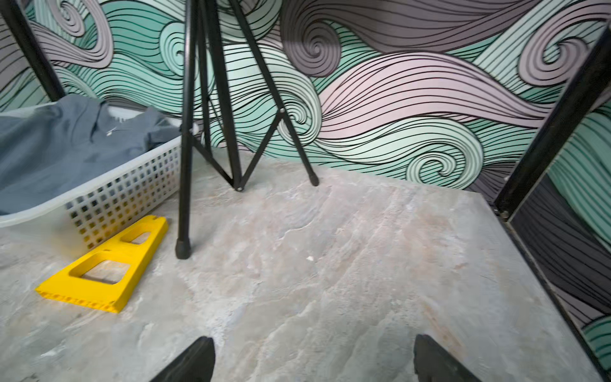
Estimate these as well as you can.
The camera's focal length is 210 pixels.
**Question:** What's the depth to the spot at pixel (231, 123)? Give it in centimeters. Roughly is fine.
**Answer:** Approx. 34 cm.

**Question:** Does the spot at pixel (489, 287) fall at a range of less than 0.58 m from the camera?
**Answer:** Yes.

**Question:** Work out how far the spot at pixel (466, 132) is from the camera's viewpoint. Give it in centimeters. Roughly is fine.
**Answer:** Approx. 43 cm.

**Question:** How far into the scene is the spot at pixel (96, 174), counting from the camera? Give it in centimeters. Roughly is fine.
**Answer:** Approx. 36 cm.

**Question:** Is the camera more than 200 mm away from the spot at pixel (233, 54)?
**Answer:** Yes.

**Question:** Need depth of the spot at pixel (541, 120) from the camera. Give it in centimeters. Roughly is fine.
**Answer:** Approx. 39 cm.

